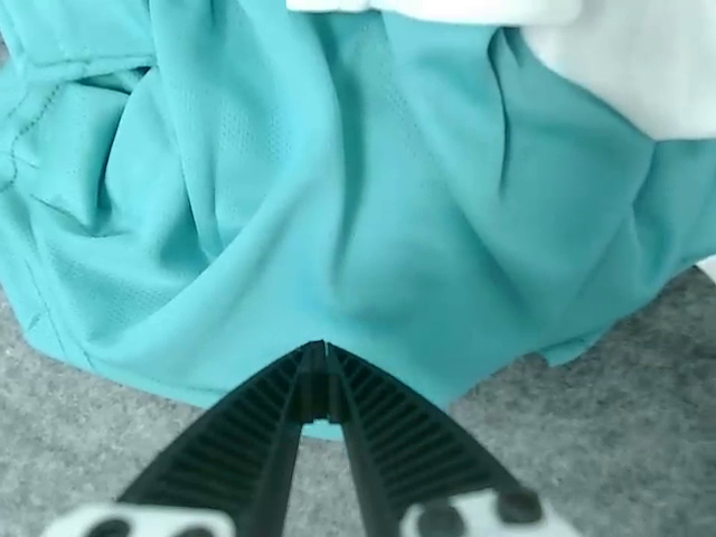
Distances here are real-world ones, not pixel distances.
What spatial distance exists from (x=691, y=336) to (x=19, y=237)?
0.194 metres

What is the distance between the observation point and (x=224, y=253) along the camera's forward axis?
12.4 centimetres

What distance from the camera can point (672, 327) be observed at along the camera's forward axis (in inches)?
5.69

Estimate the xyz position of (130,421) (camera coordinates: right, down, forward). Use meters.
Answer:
(-0.071, 0.047, 0.160)

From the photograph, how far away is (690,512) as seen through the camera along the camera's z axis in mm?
157

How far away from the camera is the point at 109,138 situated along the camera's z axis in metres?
0.137

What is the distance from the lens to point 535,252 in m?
0.121

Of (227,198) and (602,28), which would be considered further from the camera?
(227,198)

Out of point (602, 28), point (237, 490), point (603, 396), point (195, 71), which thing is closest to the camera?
point (237, 490)

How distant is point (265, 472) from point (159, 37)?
104 millimetres

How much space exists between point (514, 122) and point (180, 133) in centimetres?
8.1

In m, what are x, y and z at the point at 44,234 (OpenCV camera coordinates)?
(-0.085, -0.010, 0.138)

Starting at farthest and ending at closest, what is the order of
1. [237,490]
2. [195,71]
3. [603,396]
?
1. [603,396]
2. [195,71]
3. [237,490]

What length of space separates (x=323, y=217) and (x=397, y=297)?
2.9 cm

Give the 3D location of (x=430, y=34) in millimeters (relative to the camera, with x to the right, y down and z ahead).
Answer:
(15, -48, 102)

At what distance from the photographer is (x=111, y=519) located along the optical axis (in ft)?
0.227

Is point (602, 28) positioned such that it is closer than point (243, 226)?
Yes

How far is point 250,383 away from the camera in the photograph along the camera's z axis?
0.109 m

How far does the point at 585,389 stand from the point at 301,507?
0.311ft

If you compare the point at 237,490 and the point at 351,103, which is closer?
the point at 237,490

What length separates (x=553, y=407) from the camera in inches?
5.95

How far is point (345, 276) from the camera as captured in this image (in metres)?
0.131

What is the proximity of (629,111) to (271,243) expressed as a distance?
3.37 inches
